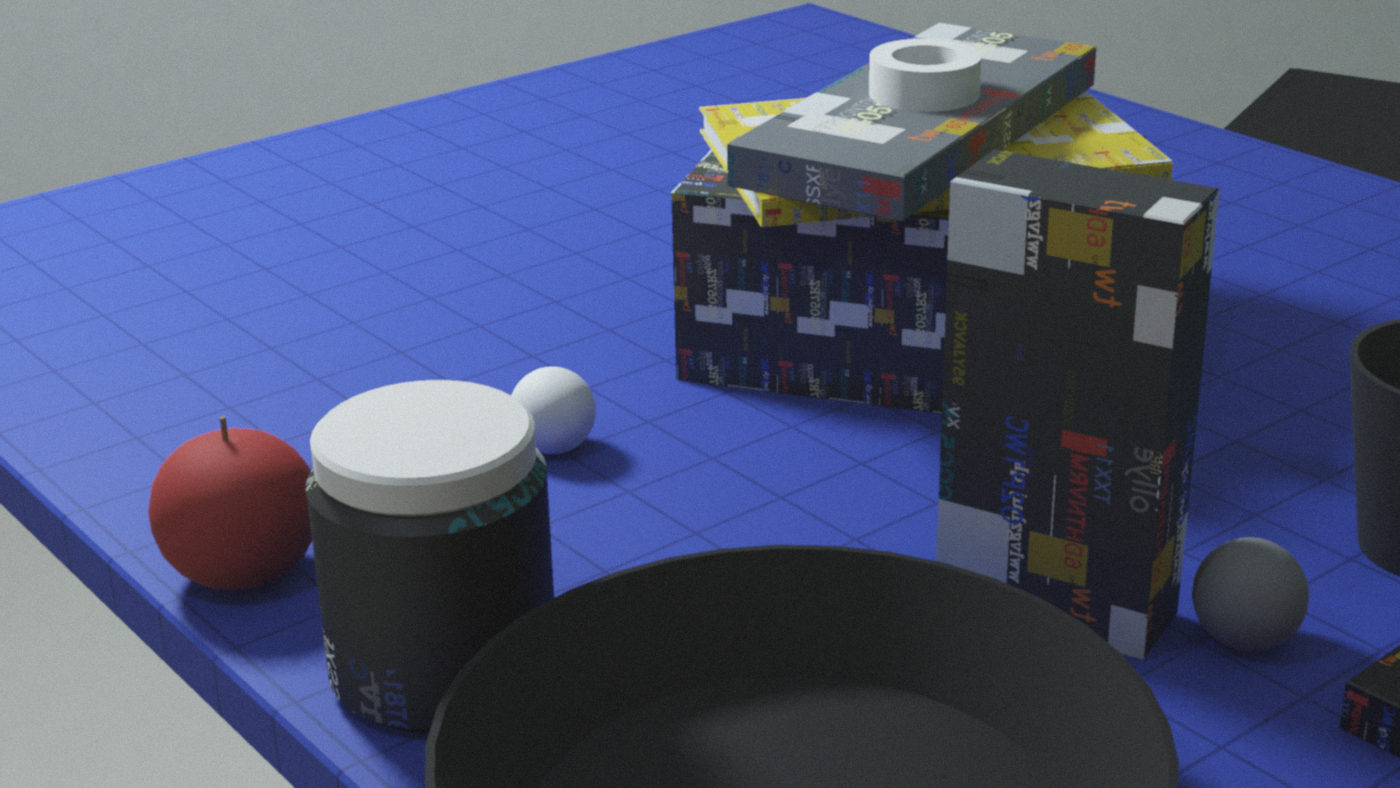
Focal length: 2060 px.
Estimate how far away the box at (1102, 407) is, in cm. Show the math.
Real size ≈ 9.3 cm
Opposite edges: (943, 392), (1196, 417)
Apparent size = √((1196 − 943)² + (417 − 392)²) = 254 px
Distance from the camera = focal length × real size / apparent size = 2060 × 9.3 / 254 = 75.4 cm
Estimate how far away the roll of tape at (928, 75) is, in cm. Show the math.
Real size ≈ 5.1 cm
Opposite edges: (870, 75), (980, 75)
Apparent size = 980 − 870 = 110 px
Distance from the camera = focal length × real size / apparent size = 2060 × 5.1 / 110 = 95.5 cm
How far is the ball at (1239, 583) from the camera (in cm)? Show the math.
Real size ≈ 4.2 cm
Opposite edges: (1209, 553), (1291, 635)
Apparent size = √((1291 − 1209)² + (635 − 553)²) = 116 px
Distance from the camera = focal length × real size / apparent size = 2060 × 4.2 / 116 = 74.6 cm
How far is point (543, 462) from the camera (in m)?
0.744
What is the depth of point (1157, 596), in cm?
77.3
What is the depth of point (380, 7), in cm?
337.8
